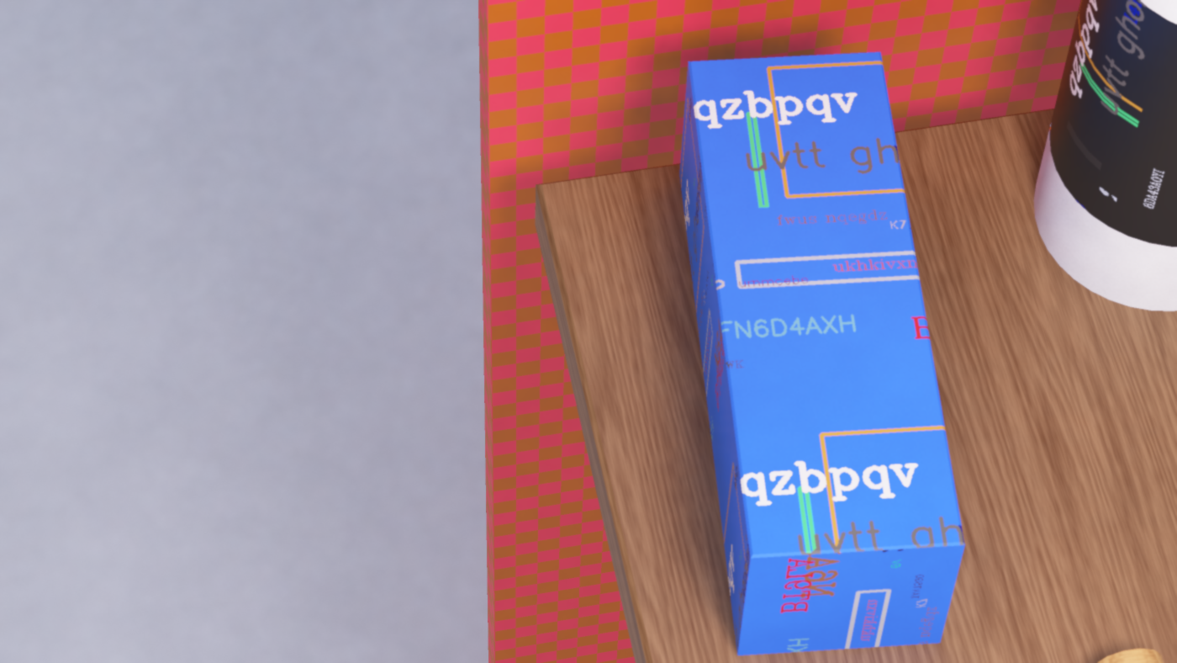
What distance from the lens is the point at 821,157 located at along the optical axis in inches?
41.13

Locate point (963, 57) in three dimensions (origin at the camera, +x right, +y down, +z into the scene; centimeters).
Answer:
(14.7, -10.8, 118.5)

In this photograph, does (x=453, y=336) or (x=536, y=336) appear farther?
(x=453, y=336)

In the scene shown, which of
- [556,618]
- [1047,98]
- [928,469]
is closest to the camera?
[928,469]

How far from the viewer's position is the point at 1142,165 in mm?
1031

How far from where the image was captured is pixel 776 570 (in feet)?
3.169

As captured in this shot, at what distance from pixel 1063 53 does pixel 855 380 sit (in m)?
0.258

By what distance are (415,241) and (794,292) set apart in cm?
110.1

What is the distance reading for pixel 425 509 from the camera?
197.9 centimetres

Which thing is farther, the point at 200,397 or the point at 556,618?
the point at 200,397

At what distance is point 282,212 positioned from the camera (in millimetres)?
2108

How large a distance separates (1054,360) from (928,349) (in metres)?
0.097

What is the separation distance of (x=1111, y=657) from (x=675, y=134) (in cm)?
30.5

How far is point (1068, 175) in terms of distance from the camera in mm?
1069

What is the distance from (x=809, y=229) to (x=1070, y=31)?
8.30 inches

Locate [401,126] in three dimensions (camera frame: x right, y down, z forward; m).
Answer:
(-0.133, -0.146, 2.152)

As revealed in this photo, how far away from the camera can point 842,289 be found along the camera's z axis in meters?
1.015

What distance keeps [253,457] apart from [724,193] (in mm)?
1008

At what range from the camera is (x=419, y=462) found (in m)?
1.999

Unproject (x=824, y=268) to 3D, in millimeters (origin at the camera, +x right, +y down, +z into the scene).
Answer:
(80, -21, 1019)

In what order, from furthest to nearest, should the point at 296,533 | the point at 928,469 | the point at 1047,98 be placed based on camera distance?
the point at 296,533 → the point at 1047,98 → the point at 928,469

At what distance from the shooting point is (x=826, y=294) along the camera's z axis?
39.90 inches

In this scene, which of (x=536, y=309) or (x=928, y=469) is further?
(x=536, y=309)
